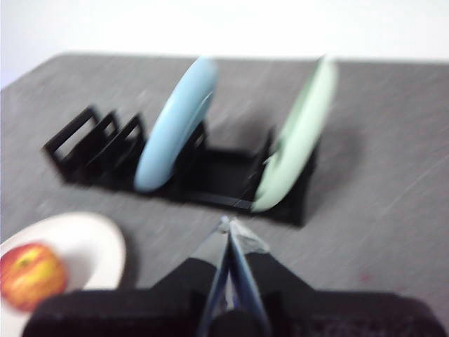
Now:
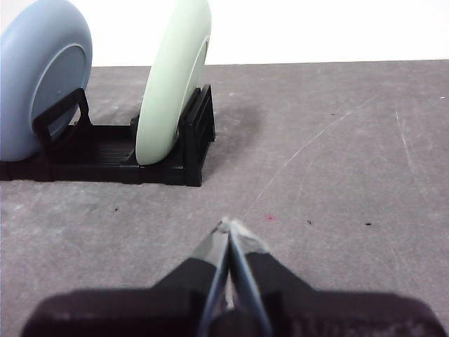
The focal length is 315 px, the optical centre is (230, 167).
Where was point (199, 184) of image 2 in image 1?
[300, 226]
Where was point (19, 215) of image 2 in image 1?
[164, 235]
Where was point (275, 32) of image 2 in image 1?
[387, 29]
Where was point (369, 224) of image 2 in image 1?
out of view
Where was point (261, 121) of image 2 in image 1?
[363, 149]
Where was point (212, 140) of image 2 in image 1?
[312, 174]
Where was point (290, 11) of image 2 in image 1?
[408, 8]
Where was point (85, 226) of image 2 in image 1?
hidden
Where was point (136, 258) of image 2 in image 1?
hidden
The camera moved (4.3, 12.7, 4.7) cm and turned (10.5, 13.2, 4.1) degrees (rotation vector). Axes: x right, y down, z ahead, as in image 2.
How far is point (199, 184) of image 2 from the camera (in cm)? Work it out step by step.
Same point in image 1: (300, 226)
Lens distortion: small
Without the rotation = (300, 226) rotated by (-10.5, -13.2, -4.1) degrees = (234, 284)
Disparity in y = 284 - 184 = 100 px
Pixels from centre = 284 - 167 = 117 px
Depth = (focal length * move down - pixels from centre * move ahead) / disparity = (315 * 12.7 - 117 * 4.7) / 100 = (4000.5 - 549.9) / 100 = 3450.6 / 100 = 34.5 cm
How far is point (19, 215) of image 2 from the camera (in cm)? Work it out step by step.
Same point in image 1: (164, 235)
Lens distortion: small
Without the rotation = (164, 235) rotated by (-10.5, -13.2, -4.1) degrees = (84, 316)
Disparity in y = 316 - 215 = 101 px
Pixels from centre = 316 - 167 = 149 px
Depth = (focal length * move down - pixels from centre * move ahead) / disparity = (315 * 12.7 - 149 * 4.7) / 101 = (4000.5 - 700.3) / 101 = 3300.2 / 101 = 32.7 cm
